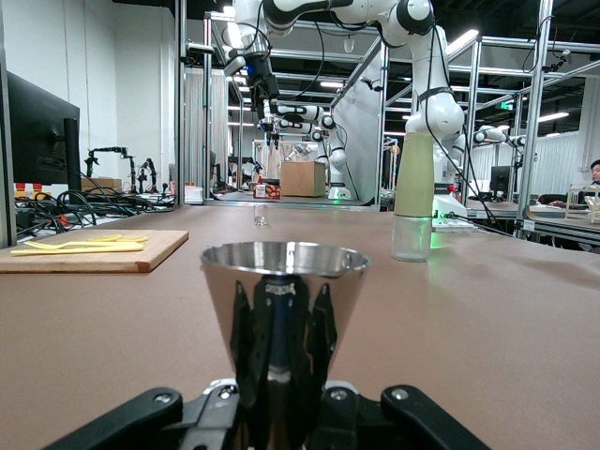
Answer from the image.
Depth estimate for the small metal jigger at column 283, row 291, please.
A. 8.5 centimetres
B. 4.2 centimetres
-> A. 8.5 centimetres
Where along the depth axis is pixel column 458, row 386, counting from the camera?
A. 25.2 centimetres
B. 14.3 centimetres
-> A. 25.2 centimetres
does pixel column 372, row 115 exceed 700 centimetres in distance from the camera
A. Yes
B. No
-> B. No
